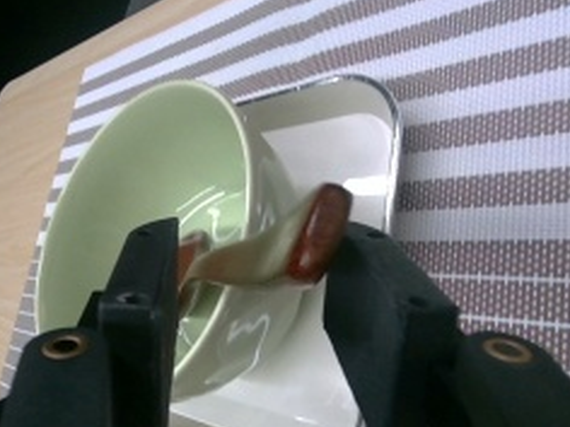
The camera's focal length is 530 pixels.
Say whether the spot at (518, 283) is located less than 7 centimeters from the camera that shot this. no
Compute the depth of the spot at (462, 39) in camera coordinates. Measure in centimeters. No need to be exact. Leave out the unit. 21
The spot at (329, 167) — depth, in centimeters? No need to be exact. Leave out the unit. 22
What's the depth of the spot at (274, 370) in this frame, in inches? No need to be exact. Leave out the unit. 8
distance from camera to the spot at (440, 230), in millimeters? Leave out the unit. 189
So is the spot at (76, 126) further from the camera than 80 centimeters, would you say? no
